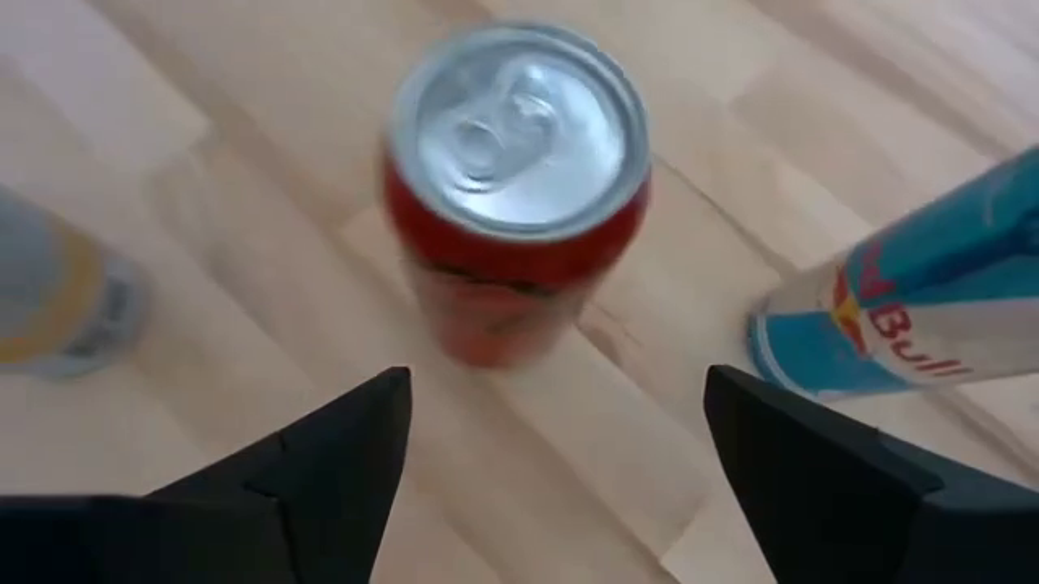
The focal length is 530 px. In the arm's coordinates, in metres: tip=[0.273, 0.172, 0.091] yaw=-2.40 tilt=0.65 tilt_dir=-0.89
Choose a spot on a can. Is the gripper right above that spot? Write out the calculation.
Can: pixel (906, 317)
Going straight down, the gripper lands at: (528, 417)
Offset right in the image ≈ 0.100 m
Offset up in the image ≈ 0.022 m
Image right, in the arm's axes = (cos(yaw), sin(yaw)) = (cos(-2.40), sin(-2.40)) = (-0.737, -0.675)
Image up, in the arm's axes = (-sin(yaw), cos(yaw)) = (0.675, -0.737)
Move = offset right × image right + offset up × image up = 0.100 × (-0.737, -0.675) + 0.022 × (0.675, -0.737) = (-0.059, -0.084) m
Target = tip + move = (0.273, 0.172) + (-0.059, -0.084) = (0.214, 0.088) m
Distance to move = √((-0.059)² + (-0.084)²) = 0.103 m
Lined up (within 0.02 m)? 0.103 ≥ 0.02, so no
